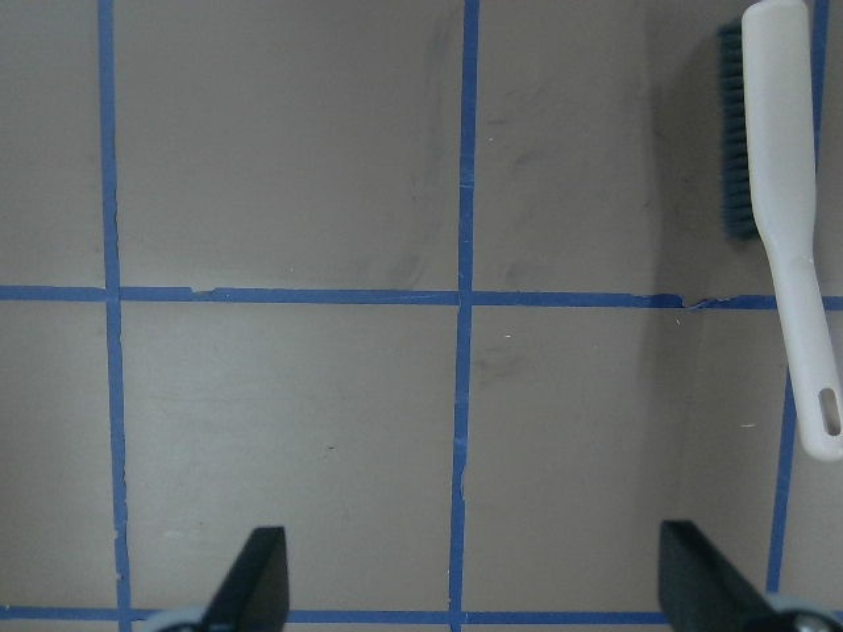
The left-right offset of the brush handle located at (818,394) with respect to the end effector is 21.7 cm to the right.
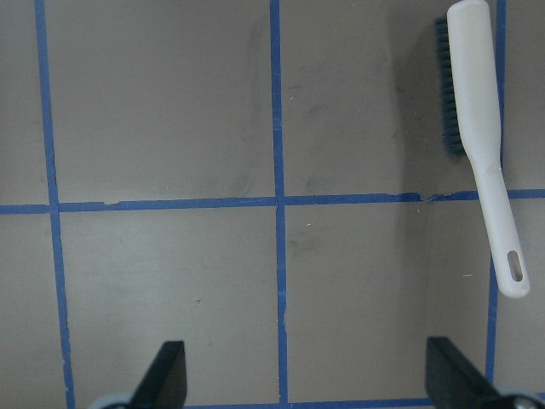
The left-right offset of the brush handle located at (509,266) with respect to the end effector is 19.9 cm to the right.
